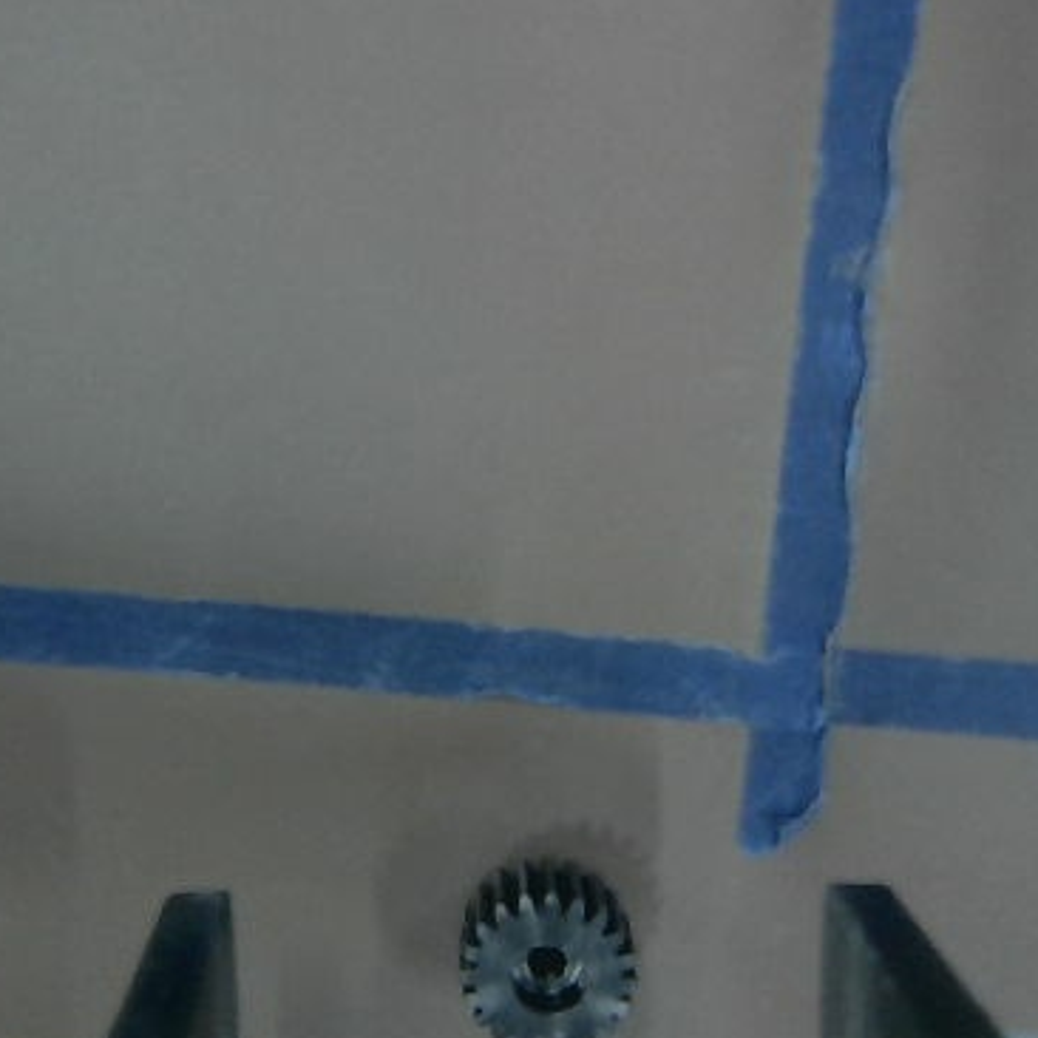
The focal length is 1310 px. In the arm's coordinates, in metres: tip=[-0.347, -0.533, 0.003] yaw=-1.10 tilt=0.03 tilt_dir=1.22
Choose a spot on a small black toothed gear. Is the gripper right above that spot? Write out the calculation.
Small black toothed gear: at (548, 942)
Going straight down, the gripper lands at: (521, 928)
Error right in the image ~ 0.003 m
Error up in the image ~ -0.003 m
Image right, in the arm's axes = (cos(yaw), sin(yaw)) = (cos(-1.10), sin(-1.10)) = (0.454, -0.891)
Image up, in the arm's axes = (-sin(yaw), cos(yaw)) = (0.891, 0.454)
Move = error right * image right + error up * image up = 0.003 * (0.454, -0.891) + (-0.003) * (0.891, 0.454) = (-0.001, -0.004) m
Goal = tip + move = (-0.347, -0.533) + (-0.001, -0.004) = (-0.348, -0.537) m
Distance to move = sqrt((-0.001)**2 + (-0.004)**2) = 0.004 m
Lined up (within 0.02 m)? 0.004 < 0.02, so yes
